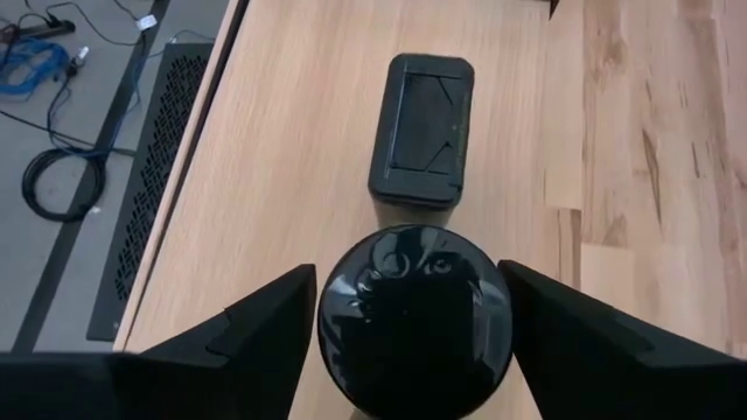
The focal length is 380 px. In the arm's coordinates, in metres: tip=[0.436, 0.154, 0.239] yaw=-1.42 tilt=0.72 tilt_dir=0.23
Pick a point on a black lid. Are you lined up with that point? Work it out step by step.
Black lid: pixel (413, 328)
Spot straight below the gripper: (411, 279)
Error right in the image ≈ 0.000 m
Error up in the image ≈ -0.015 m
Image right, in the arm's axes = (cos(yaw), sin(yaw)) = (cos(-1.42), sin(-1.42)) = (0.150, -0.989)
Image up, in the arm's axes = (-sin(yaw), cos(yaw)) = (0.989, 0.150)
Move = error right × image right + error up × image up = 0.000 × (0.150, -0.989) + (-0.015) × (0.989, 0.150) = (-0.015, -0.002) m
New position = tip + move = (0.436, 0.154) + (-0.015, -0.002) = (0.421, 0.152) m
Length of the move = √((-0.015)² + (-0.002)²) = 0.015 m
Lined up (within 0.02 m)? 0.015 < 0.02, so yes
